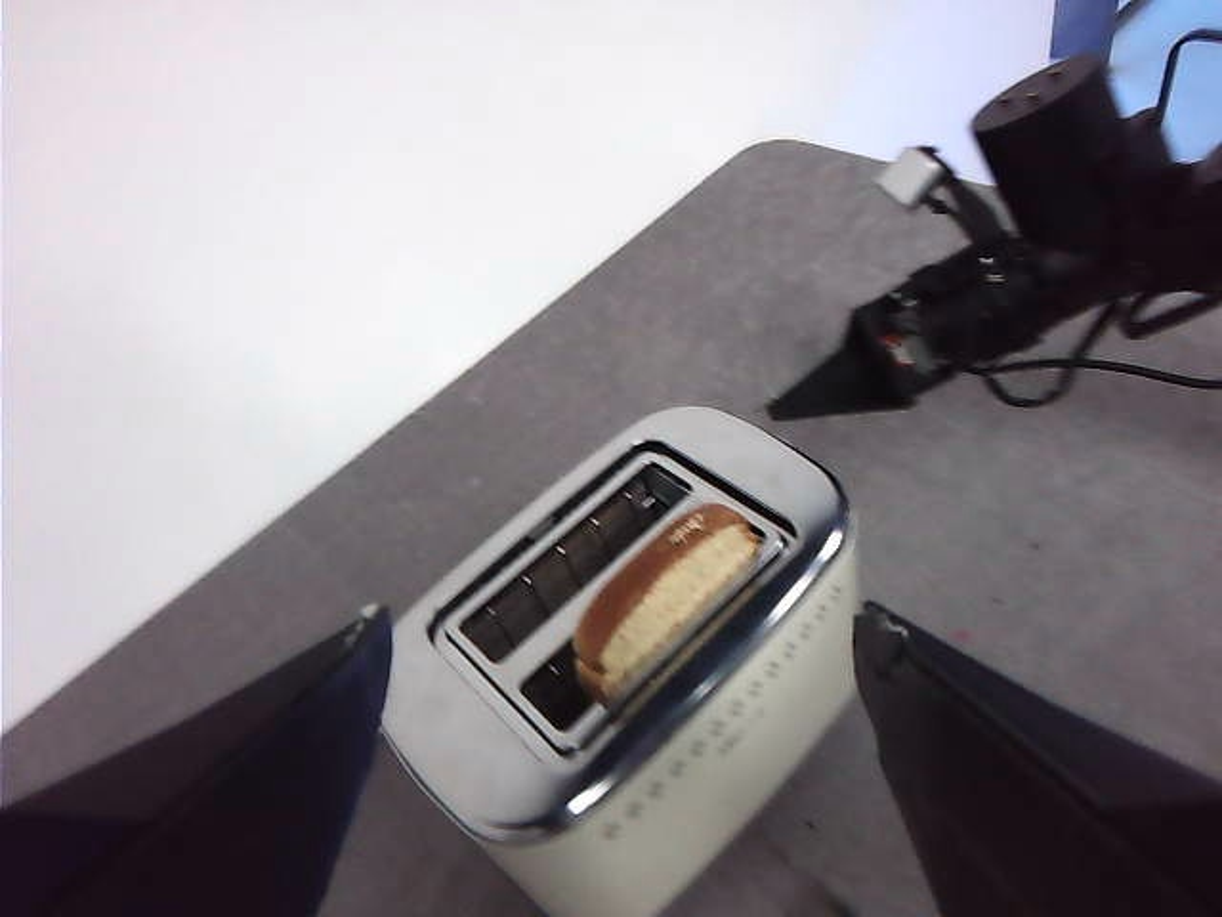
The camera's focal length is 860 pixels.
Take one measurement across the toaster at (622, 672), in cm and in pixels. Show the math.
Real span ≈ 24.6 cm
Edges: (465, 830), (823, 472)
Span in the image = √((823 − 465)² + (830 − 472)²) = 506 px
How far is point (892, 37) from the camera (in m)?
1.181
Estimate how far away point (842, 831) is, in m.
0.508
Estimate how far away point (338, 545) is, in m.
0.754
